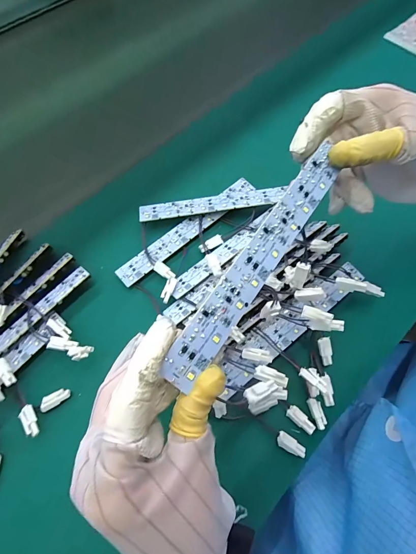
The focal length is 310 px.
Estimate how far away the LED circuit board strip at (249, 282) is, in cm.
18.8
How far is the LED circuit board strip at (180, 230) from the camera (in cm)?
35.6
